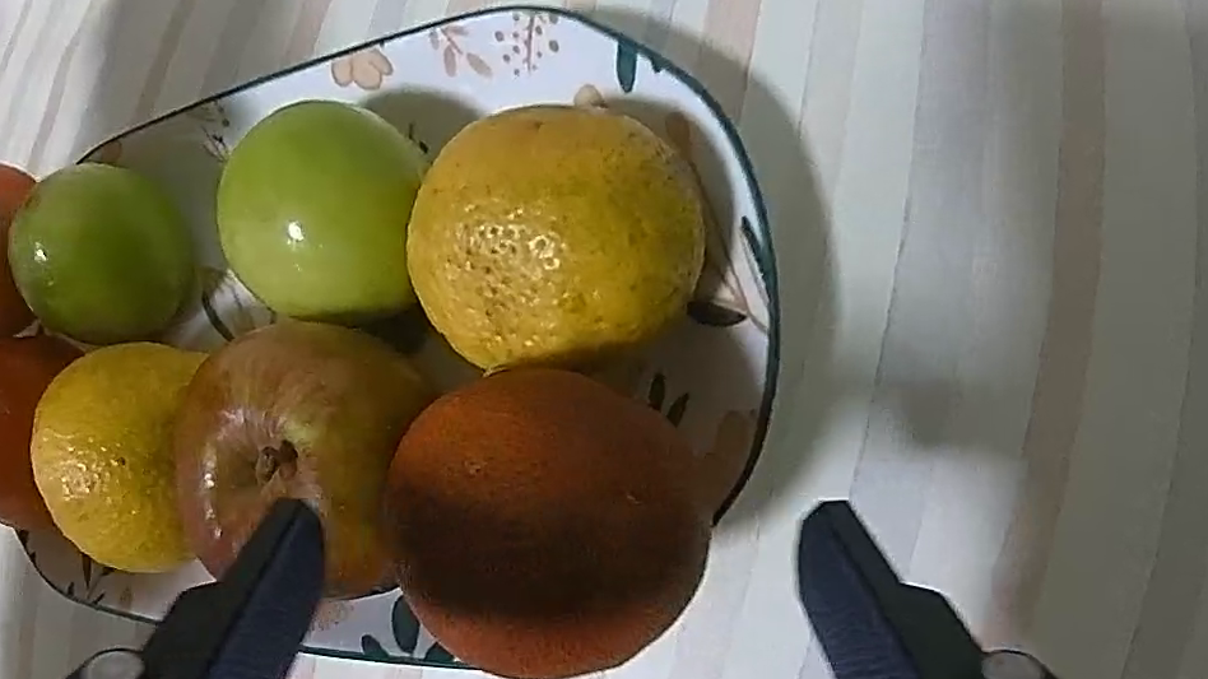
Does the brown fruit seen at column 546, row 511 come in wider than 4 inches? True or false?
false
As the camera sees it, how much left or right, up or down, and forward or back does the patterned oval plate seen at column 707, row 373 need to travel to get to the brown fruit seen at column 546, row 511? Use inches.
left by 1.3 inches; down by 0.7 inches; back by 1.8 inches
